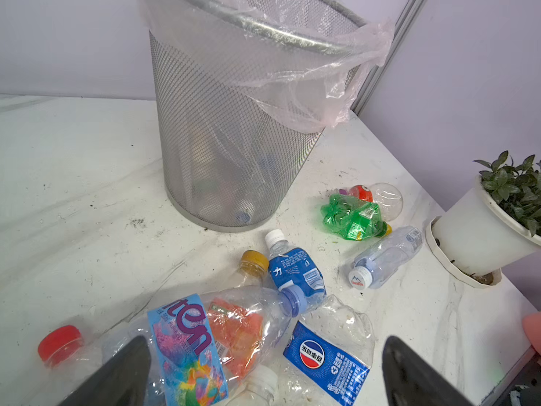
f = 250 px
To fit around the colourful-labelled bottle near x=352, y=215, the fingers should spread 7.5 centimeters.
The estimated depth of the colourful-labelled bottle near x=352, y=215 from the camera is 44.5 centimeters.
